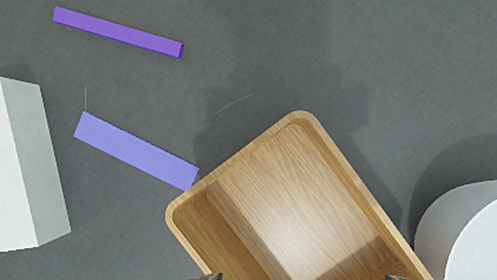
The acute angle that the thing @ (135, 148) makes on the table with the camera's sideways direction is 26 degrees.
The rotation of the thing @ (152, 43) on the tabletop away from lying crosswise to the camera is 16 degrees.
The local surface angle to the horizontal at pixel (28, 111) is 90 degrees.
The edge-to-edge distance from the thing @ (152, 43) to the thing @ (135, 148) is 7.6 centimeters.
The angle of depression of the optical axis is 83 degrees.
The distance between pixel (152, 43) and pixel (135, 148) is 10.3 centimeters.
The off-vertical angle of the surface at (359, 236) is 90 degrees.
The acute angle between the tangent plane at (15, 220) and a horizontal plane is 0 degrees.
